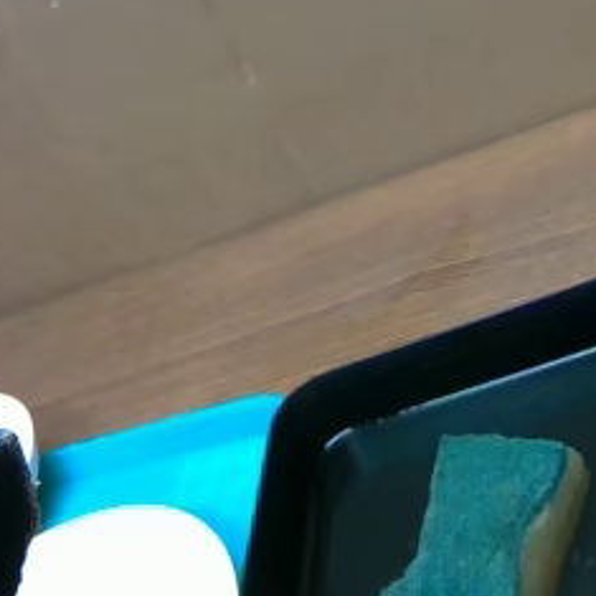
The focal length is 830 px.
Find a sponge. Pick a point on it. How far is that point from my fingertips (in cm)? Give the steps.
Where the fingertips would meet: pixel (419, 479), depth ≈ 9.5 cm
Sponge: pixel (475, 587), depth ≈ 26.4 cm
Ahead = object depth - fingertip depth = 26.4 - 9.5 = 16.9 cm
Right of the fingertips ≈ 1.8 cm
Down from the fingertips ≈ 9.8 cm
Straight-line distance = √(ahead² + right² + down²) = √(16.9² + 1.8² + 9.8²) = 19.6 cm
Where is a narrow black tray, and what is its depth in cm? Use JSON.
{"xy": [594, 371], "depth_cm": 35.6}
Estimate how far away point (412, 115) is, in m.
0.623
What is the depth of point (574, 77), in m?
0.607
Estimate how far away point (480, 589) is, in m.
0.263
